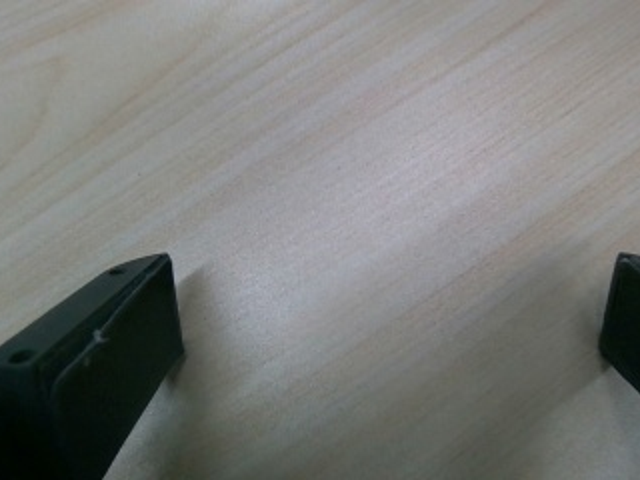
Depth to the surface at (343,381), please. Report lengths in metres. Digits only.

0.095

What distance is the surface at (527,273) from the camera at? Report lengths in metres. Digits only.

0.099

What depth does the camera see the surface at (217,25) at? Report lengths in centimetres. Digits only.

11.9

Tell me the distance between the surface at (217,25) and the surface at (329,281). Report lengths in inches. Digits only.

3.0

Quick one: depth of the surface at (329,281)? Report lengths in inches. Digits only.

4.0

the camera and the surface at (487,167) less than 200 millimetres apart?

Yes

